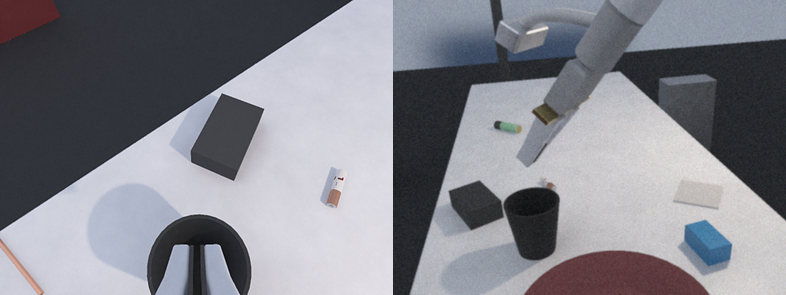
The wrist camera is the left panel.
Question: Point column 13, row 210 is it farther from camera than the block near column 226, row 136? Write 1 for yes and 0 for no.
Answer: 1

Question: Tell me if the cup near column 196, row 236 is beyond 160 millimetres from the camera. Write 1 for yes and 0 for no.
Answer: 1

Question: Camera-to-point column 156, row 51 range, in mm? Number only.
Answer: 1311

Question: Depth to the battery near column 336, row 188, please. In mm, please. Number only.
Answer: 277

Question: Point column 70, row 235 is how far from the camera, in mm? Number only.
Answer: 266

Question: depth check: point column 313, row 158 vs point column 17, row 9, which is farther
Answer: point column 17, row 9

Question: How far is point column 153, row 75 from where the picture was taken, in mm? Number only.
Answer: 1237

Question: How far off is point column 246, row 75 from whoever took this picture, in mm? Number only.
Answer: 364

